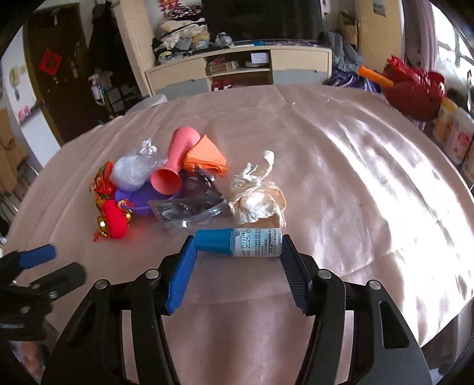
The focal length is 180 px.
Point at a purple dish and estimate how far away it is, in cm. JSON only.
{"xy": [140, 197], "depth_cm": 15.1}
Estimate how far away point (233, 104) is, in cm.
31.4
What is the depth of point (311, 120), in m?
0.24
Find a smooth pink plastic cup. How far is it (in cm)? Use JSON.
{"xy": [165, 179], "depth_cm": 14.7}
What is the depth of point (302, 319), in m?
0.09
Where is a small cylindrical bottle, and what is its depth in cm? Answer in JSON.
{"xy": [239, 242], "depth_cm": 11.1}
